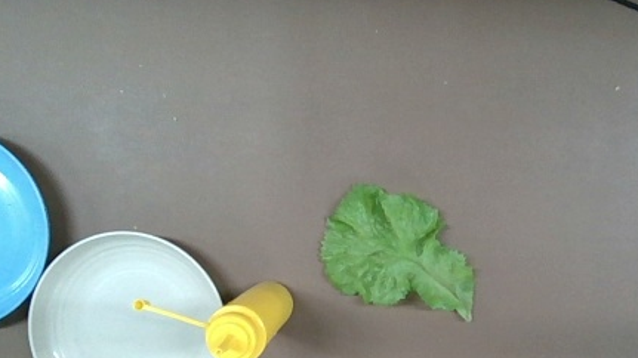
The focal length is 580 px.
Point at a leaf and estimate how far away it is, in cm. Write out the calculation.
Location: (384, 255)
Opposite edges: (324, 236), (465, 260)
Apparent size = sqrt((465 - 324)^2 + (260 - 236)^2) = 143 px
Actual size ≈ 14.0 cm
Distance from the camera = focal length * actual size / apparent size = 580 * 14.0 / 143 = 56.8 cm
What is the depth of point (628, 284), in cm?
57.1
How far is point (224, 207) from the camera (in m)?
0.569
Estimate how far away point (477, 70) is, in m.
0.550
